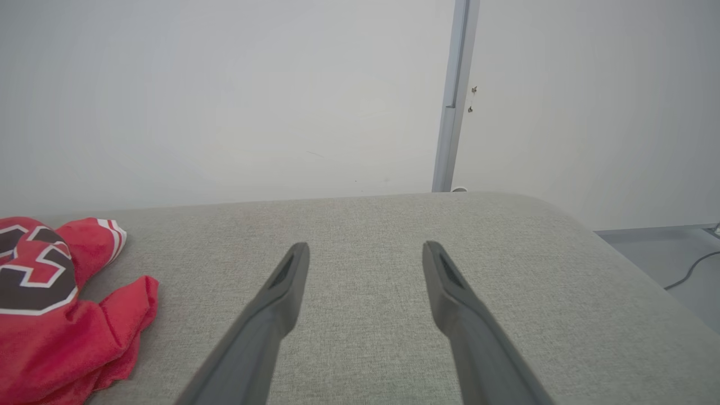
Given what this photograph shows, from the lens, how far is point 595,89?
1.939 ft

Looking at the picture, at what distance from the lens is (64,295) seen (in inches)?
6.35

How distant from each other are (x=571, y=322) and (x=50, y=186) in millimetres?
810

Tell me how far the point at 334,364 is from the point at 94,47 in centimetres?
57.2

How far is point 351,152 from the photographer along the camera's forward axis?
541 millimetres

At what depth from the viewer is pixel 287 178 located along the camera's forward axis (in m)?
0.55

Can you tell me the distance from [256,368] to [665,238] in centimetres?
123.6

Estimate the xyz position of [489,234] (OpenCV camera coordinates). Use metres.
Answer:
(0.146, 0.037, 0.317)

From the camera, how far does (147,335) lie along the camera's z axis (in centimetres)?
20.3

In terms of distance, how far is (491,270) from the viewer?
264 millimetres

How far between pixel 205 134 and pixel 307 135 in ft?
0.59

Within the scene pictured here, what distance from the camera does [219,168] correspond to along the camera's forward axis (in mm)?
523

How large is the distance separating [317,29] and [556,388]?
1.680ft

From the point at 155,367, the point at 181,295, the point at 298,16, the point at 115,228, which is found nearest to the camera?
the point at 155,367

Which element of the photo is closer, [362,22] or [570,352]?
[570,352]

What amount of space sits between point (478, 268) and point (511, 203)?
172 mm

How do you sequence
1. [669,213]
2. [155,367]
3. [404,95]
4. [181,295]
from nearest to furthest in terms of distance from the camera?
[155,367]
[181,295]
[404,95]
[669,213]

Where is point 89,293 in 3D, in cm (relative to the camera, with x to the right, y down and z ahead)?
(-23.8, 8.1, 23.6)

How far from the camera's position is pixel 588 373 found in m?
0.18

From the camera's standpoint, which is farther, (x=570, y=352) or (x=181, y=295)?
(x=181, y=295)

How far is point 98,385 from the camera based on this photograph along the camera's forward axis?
0.542 feet

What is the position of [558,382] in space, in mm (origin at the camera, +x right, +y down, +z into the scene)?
(127, 116, 175)

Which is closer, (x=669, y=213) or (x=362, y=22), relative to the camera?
(x=362, y=22)
